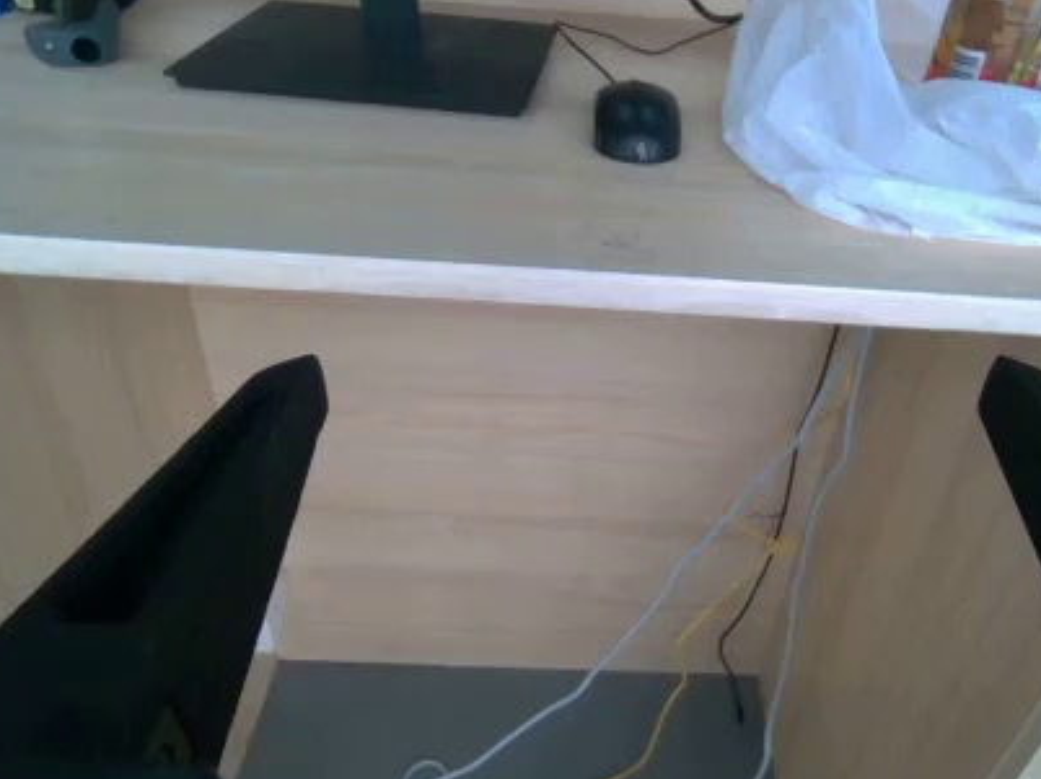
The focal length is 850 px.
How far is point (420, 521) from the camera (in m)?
1.081
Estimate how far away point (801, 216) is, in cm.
42.7
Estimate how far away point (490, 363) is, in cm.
92.9
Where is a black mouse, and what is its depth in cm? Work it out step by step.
Location: (635, 120)
Edge pixels: (596, 122), (679, 122)
Size in pixels = 679 - 596 = 83 px
True size ≈ 4.7 cm
Depth = focal length * true size / size in pixels = 850 * 4.7 / 83 = 48.1 cm
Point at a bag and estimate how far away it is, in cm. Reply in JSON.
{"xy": [964, 159], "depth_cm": 39.4}
